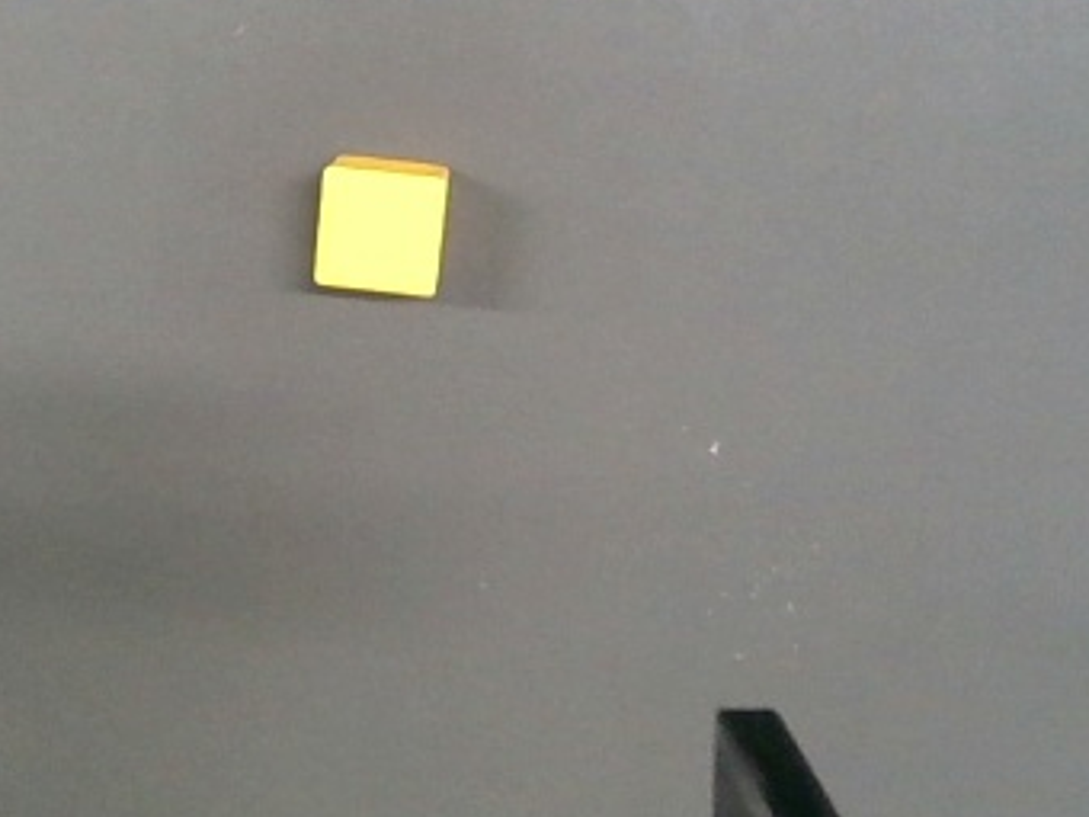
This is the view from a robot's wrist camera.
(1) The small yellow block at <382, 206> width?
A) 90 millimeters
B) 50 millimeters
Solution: B
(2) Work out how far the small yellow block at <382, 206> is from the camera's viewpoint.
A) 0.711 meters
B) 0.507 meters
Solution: B
